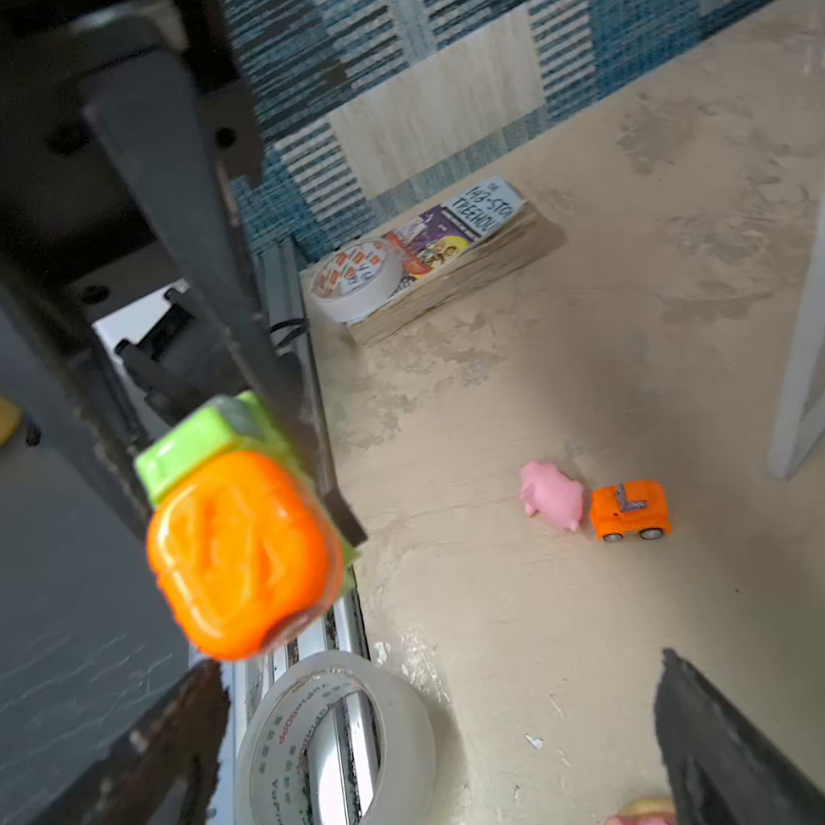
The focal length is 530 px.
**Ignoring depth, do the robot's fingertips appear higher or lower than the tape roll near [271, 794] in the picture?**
Higher

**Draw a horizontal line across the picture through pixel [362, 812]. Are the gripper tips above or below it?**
Above

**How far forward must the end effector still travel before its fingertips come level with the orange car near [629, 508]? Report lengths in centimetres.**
Approximately 18.2 cm

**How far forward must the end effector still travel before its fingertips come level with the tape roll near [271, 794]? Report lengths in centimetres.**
Approximately 10.4 cm

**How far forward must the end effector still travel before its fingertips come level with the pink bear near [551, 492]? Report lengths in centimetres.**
Approximately 20.4 cm

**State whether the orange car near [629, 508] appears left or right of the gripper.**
Right

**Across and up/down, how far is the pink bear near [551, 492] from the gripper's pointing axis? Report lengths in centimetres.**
Right 7.1 cm, then down 10.9 cm

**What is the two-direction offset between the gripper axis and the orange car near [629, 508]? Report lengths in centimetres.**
Right 11.1 cm, then down 10.4 cm

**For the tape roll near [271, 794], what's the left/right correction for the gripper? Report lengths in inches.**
Left 3.6 in

